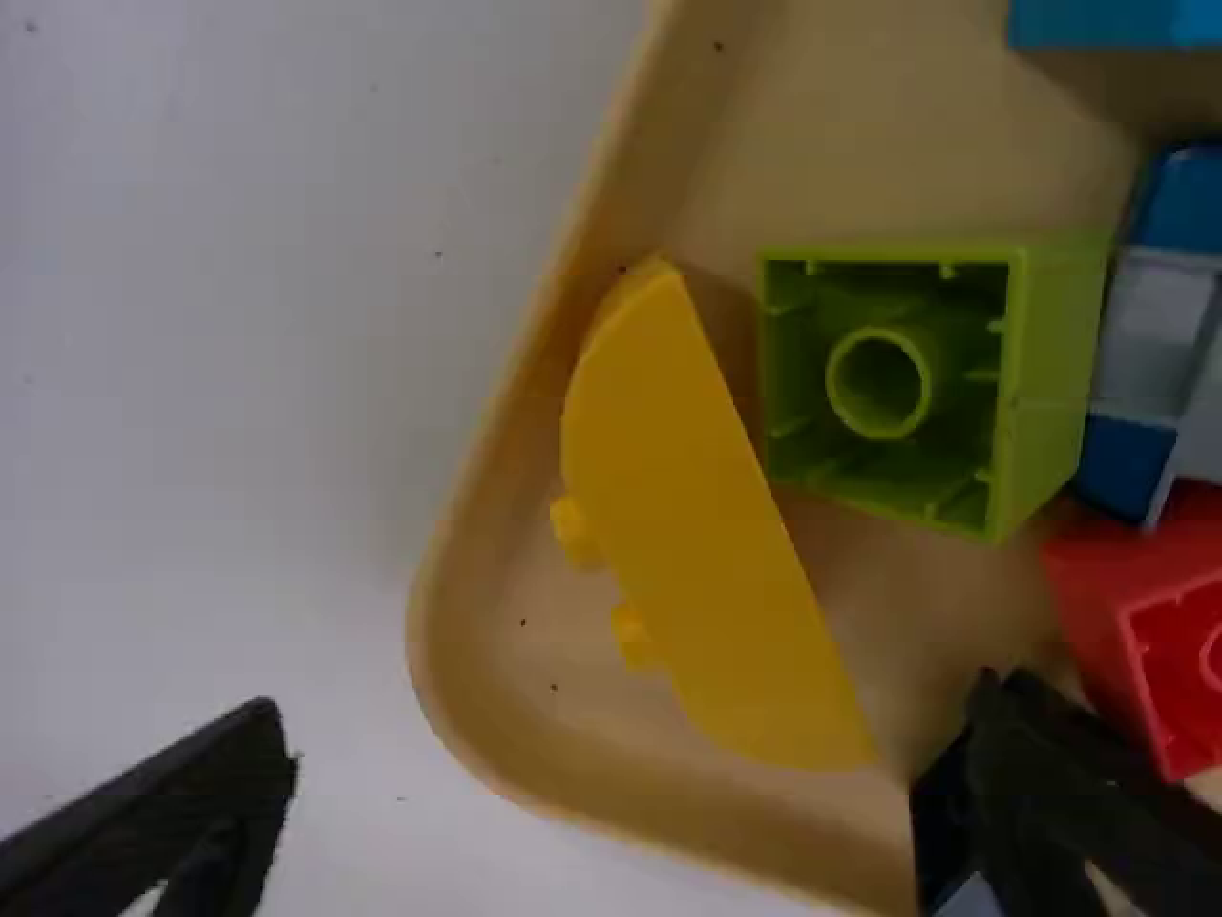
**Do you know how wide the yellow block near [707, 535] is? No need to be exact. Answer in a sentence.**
The breadth of the yellow block near [707, 535] is about 2 centimetres.

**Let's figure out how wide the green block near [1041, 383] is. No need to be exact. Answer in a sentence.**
A gripper closing on the green block near [1041, 383] needs an opening of about 4 centimetres.

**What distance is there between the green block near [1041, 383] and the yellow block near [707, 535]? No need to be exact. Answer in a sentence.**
From the green block near [1041, 383] to the yellow block near [707, 535] it is 4 centimetres.

